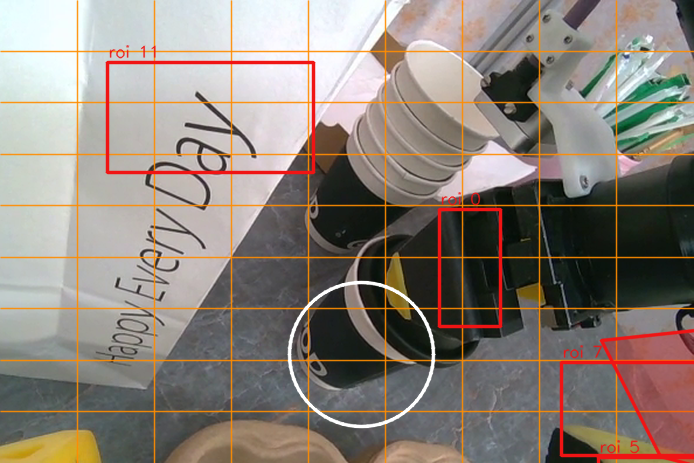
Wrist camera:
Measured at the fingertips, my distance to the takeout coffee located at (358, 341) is 0.189 metres.
